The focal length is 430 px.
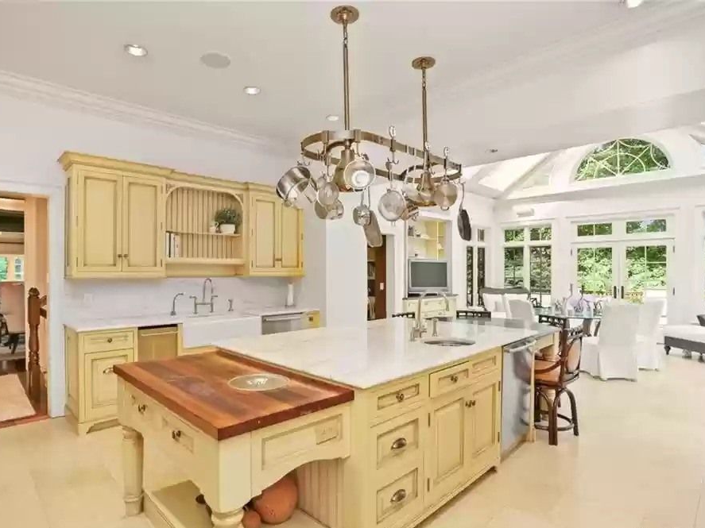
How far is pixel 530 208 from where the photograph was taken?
373 inches

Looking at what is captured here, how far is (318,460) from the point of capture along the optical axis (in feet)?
6.28

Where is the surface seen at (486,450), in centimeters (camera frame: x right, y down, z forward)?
(84, 117, 274)

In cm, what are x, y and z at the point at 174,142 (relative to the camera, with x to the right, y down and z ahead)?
(-192, -131, 457)

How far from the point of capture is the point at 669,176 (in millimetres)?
7578

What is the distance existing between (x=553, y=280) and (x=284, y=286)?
6118 millimetres

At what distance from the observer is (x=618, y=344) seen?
5.69 meters

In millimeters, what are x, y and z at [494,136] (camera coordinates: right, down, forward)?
(1278, -1154, 3964)

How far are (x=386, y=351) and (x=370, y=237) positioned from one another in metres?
1.01

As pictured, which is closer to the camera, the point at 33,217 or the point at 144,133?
the point at 144,133

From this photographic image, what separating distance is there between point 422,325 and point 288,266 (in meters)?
2.46

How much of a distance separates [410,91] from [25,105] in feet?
11.1

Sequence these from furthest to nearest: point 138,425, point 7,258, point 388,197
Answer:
point 7,258, point 388,197, point 138,425

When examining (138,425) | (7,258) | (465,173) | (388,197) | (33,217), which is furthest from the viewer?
(7,258)

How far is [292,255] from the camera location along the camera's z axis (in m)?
5.31

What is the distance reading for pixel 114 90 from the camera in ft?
12.1

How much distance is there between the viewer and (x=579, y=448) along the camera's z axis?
11.1 feet

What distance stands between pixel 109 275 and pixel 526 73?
3.88 m

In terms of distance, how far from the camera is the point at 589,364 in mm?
5919

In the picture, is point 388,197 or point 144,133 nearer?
point 388,197

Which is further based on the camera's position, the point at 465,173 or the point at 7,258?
the point at 7,258

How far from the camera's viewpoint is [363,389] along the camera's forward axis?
180 cm

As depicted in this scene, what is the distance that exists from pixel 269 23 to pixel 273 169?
9.19 feet
